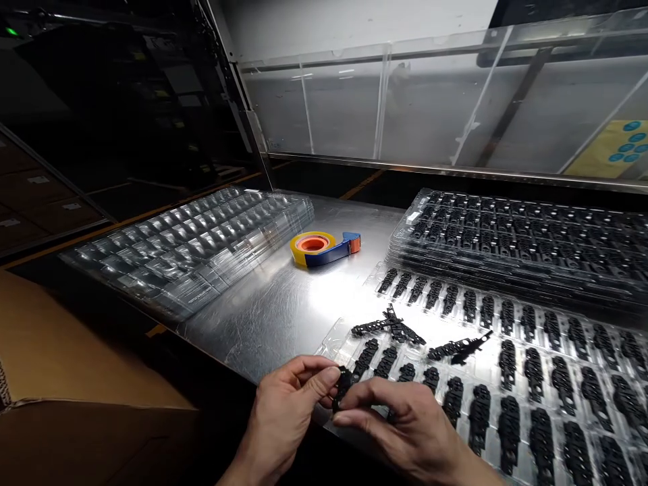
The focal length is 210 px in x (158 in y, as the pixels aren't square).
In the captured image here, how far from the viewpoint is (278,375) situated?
0.228 m

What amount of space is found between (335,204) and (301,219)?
19.7 centimetres

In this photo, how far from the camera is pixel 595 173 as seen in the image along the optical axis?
0.424 m

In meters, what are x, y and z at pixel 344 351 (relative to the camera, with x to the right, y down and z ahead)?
(0.033, 0.225, 0.329)

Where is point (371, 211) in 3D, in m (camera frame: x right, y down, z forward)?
(0.160, -0.141, 0.704)

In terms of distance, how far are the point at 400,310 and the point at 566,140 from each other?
57.5 cm

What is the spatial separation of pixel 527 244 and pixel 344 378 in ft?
1.424

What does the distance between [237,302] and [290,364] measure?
0.801 ft

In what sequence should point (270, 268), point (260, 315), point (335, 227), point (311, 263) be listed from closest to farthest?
point (260, 315) → point (311, 263) → point (270, 268) → point (335, 227)

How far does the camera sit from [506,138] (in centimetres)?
46.0

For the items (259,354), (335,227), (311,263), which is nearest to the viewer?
(259,354)

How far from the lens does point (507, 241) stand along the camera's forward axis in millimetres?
391

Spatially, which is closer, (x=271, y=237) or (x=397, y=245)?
(x=397, y=245)

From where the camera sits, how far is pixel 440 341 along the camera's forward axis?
0.325 metres

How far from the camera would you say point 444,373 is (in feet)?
0.952

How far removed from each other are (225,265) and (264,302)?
12.7 centimetres

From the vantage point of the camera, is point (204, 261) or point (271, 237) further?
point (271, 237)

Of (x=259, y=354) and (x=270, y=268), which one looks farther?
(x=270, y=268)

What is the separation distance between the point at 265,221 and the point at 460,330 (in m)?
0.496

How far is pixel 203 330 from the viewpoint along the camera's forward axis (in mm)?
395

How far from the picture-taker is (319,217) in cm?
70.8

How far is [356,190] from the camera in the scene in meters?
2.342

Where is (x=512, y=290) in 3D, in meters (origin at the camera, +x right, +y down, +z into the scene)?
(0.355, 0.118, 0.381)
